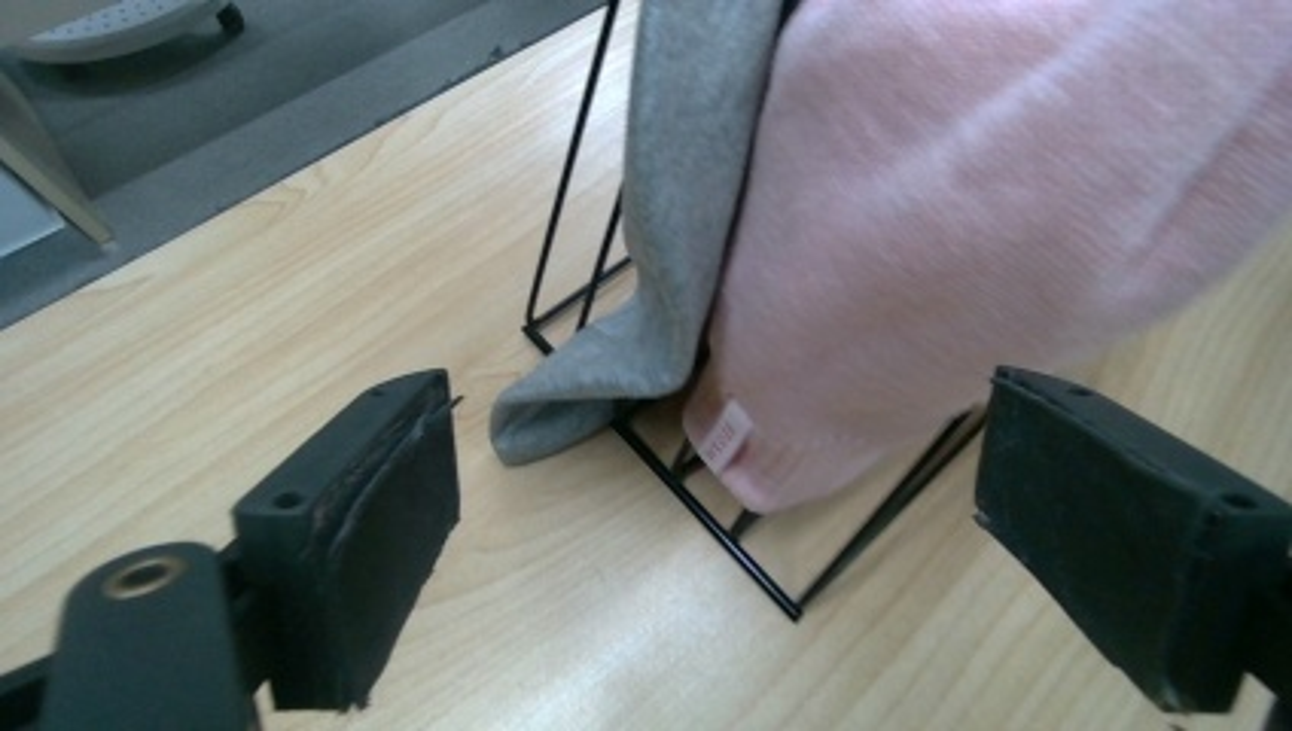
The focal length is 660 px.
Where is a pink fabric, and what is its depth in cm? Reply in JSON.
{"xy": [1019, 175], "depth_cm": 10.3}
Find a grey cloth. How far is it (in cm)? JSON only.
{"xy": [705, 41], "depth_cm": 13.7}
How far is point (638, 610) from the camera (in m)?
0.226
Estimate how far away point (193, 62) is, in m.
1.423
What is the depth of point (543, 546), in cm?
23.9
